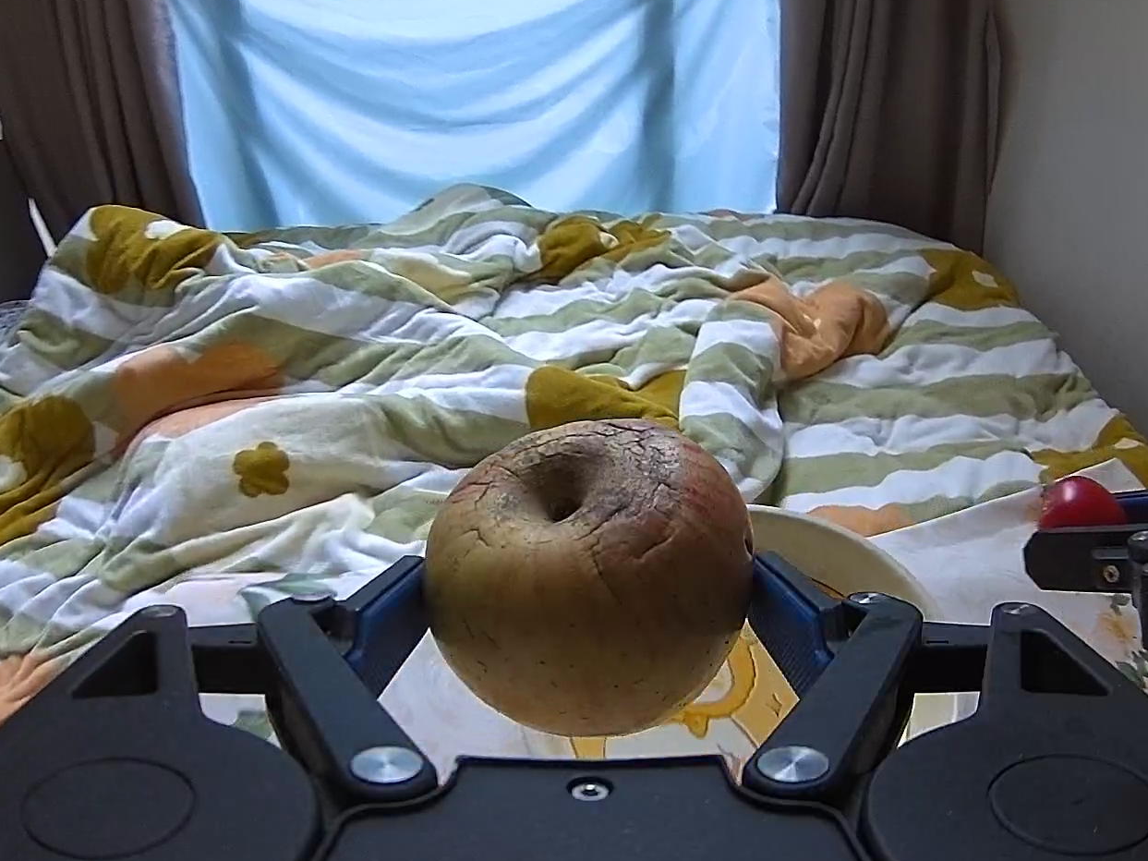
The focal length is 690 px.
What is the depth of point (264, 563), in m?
0.61
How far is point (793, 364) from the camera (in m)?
0.81
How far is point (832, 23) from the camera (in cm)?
111.8
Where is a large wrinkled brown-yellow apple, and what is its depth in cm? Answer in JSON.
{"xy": [592, 558], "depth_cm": 11.5}
